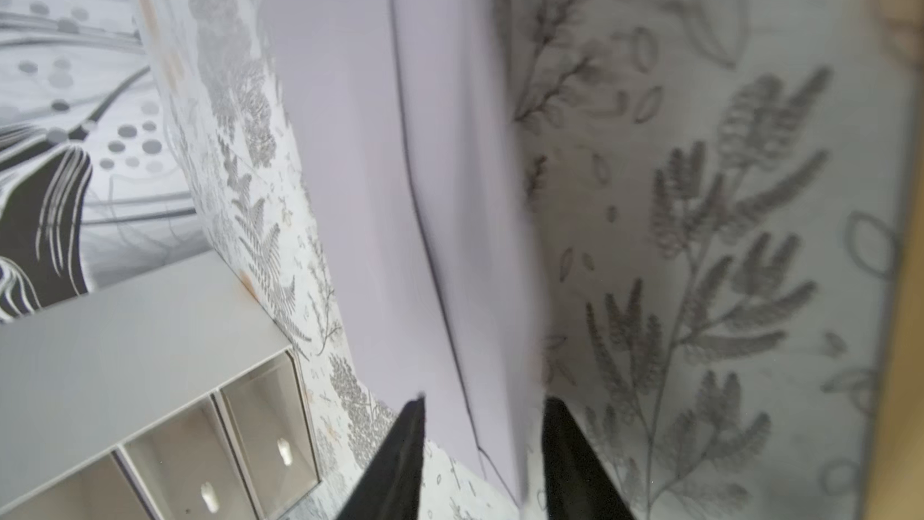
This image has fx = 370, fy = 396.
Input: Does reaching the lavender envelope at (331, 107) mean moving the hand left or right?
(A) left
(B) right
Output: (A) left
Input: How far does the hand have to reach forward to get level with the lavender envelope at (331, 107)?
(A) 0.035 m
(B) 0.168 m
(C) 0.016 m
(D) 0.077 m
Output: (D) 0.077 m
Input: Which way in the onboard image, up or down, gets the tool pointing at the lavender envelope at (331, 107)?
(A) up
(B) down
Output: (A) up
